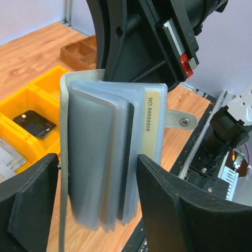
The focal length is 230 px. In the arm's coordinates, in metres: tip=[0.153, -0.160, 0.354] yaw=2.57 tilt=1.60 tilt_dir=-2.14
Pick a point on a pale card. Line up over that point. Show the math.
Pale card: at (154, 123)
Going straight down, the gripper lands at: (95, 156)
Offset right in the picture ≈ 0.036 m
Offset up in the picture ≈ 0.017 m
Picture right, in the arm's axes = (cos(yaw), sin(yaw)) = (cos(2.57), sin(2.57)) = (-0.841, 0.541)
Picture up, in the arm's axes = (-sin(yaw), cos(yaw)) = (-0.541, -0.841)
Move = offset right × picture right + offset up × picture up = 0.036 × (-0.841, 0.541) + 0.017 × (-0.541, -0.841) = (-0.039, 0.005) m
Goal = tip + move = (0.153, -0.160) + (-0.039, 0.005) = (0.114, -0.155) m
Length of the move = √((-0.039)² + 0.005²) = 0.039 m
Lined up before the move (within 0.02 m)? 0.039 ≥ 0.02, so no
